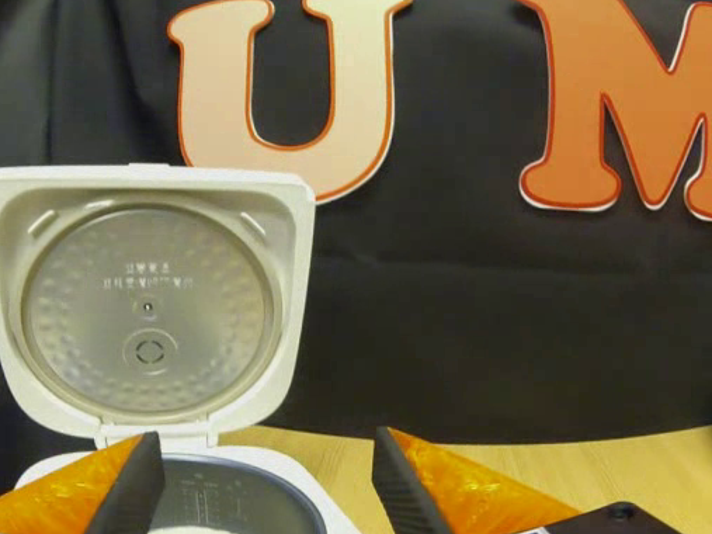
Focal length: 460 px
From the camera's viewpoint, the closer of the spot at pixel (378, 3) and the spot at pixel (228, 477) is the spot at pixel (228, 477).
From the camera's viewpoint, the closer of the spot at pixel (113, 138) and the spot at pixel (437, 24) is the spot at pixel (437, 24).
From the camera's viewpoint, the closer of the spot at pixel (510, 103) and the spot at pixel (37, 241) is the spot at pixel (37, 241).
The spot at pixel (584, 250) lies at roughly 44.6 cm from the camera.
